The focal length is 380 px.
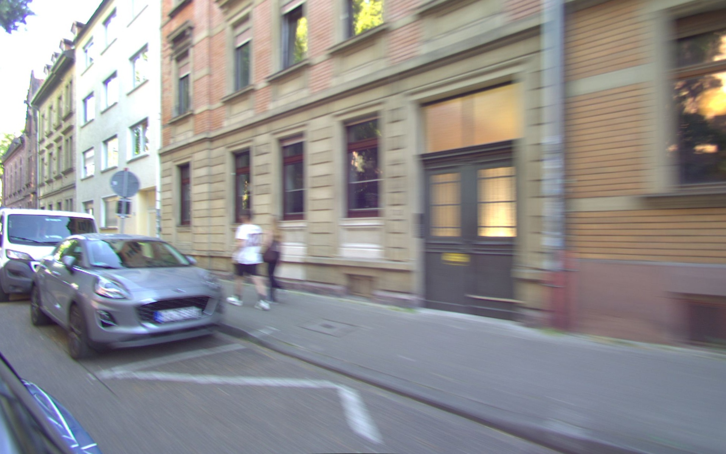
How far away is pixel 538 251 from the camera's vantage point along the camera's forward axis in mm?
5267

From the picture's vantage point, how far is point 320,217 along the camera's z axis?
8.18 metres

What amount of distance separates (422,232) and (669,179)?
3.44 m

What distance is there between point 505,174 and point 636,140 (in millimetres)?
1709

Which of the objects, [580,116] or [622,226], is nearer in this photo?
[622,226]

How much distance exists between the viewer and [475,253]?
20.0ft

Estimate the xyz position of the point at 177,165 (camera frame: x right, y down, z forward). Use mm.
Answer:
(-6096, -1976, 12799)

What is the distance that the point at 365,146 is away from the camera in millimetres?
7678

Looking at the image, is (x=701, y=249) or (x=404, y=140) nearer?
(x=701, y=249)

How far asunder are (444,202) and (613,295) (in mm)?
2796

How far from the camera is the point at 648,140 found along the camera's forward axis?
14.8 feet

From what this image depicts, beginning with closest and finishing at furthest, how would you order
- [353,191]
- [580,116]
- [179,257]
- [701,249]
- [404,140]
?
[701,249], [580,116], [179,257], [404,140], [353,191]

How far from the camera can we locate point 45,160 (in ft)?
91.6

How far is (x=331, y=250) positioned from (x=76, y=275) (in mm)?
4358

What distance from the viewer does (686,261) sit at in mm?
4265

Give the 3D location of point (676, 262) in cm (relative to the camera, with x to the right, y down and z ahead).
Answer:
(363, 41, 429)

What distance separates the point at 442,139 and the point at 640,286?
4.38 metres

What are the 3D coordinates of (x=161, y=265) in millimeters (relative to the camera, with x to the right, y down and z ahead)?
(-2782, 553, 5357)

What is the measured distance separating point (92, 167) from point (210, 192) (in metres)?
12.9

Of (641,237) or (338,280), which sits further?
(338,280)

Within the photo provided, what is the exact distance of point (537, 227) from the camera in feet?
17.3

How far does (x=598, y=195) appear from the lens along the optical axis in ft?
16.0

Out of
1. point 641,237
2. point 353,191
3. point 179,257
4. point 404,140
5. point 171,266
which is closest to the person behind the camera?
point 641,237
